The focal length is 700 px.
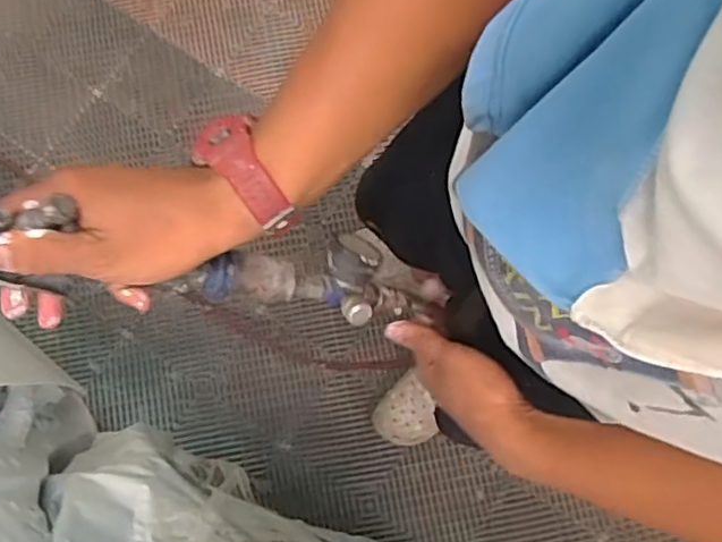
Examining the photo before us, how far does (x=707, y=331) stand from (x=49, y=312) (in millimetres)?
367

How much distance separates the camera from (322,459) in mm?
1389

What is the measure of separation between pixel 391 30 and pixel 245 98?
1319 mm

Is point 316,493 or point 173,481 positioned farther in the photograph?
point 316,493

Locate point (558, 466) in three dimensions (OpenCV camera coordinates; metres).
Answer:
(0.135, 0.135, 0.493)

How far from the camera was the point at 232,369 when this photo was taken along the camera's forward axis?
142.2 cm

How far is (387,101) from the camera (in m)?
0.39

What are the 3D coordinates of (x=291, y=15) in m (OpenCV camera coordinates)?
(-0.165, -0.601, 1.647)

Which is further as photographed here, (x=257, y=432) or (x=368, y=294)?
(x=257, y=432)

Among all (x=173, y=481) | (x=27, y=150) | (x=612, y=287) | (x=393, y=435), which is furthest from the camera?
(x=27, y=150)

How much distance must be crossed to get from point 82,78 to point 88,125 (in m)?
0.11

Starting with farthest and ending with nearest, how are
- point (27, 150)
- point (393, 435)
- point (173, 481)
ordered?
point (27, 150) > point (393, 435) > point (173, 481)

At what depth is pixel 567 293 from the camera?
1.121 ft

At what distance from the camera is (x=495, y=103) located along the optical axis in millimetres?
346

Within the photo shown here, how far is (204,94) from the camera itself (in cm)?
160.7

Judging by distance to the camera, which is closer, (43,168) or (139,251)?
(139,251)

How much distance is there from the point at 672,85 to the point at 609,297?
109 millimetres

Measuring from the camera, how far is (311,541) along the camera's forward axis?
92.3 centimetres

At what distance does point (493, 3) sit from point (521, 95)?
0.238 ft

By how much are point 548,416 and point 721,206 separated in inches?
13.04

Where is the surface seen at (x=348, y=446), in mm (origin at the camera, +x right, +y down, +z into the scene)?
(-27, 353, 1403)

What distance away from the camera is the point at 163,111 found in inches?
62.44

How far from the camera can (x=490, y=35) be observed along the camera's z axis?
31.9cm
